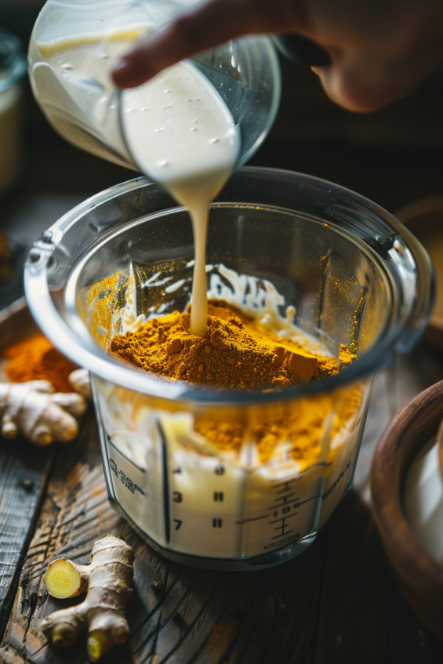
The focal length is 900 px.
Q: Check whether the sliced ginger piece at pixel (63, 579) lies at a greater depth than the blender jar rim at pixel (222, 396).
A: yes
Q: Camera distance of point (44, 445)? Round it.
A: 0.42 meters
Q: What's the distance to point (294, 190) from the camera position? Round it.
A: 0.39 meters
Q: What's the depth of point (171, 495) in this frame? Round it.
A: 0.33 meters
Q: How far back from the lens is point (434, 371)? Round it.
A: 0.46 meters
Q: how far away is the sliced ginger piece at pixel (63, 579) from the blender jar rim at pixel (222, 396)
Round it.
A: 0.11 meters
